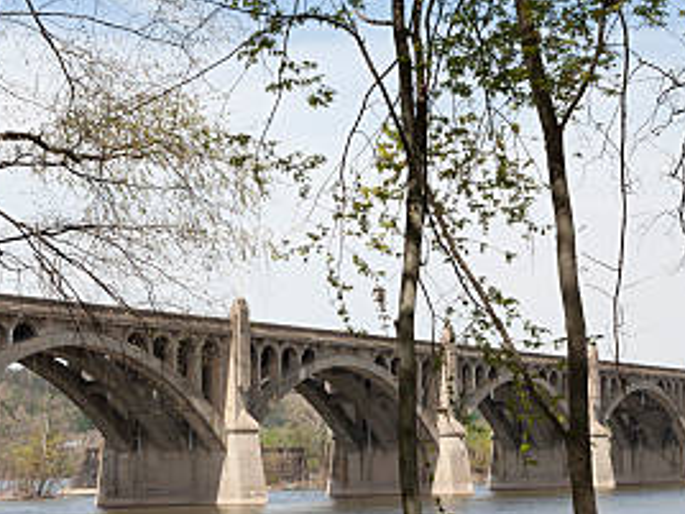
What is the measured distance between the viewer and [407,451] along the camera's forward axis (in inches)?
539

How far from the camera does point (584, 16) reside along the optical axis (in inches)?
542

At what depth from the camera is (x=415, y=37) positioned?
14.0m

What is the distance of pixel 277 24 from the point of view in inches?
547

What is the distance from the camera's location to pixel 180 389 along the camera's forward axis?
78519 mm

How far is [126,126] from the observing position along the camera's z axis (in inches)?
562

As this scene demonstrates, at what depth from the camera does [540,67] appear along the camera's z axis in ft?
43.1

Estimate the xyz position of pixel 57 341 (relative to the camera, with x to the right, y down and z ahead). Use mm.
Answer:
(-12273, 3631, 63946)

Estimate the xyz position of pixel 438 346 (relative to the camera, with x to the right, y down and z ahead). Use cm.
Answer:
(91, 85, 1411)

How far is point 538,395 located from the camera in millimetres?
13083

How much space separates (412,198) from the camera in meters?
14.1
